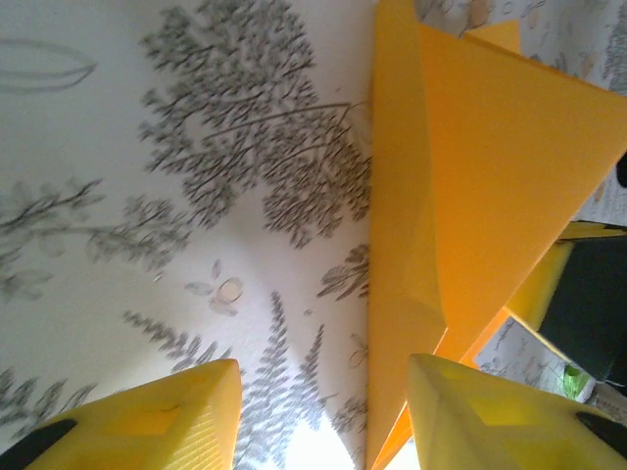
Operator: How far is the paper plane located at <489, 176> to the spot at <486, 366>?
(A) 197 millimeters
(B) 533 millimeters
(C) 878 millimeters
(D) 324 millimeters
Robot: A
Operator: Tell me if the spot at <586, 303> is farther away than the paper plane located at <489, 176>.
(A) No
(B) Yes
Robot: B
Operator: Depth estimate for the spot at <296, 272>, please.
(A) 125 millimeters
(B) 248 millimeters
Robot: A
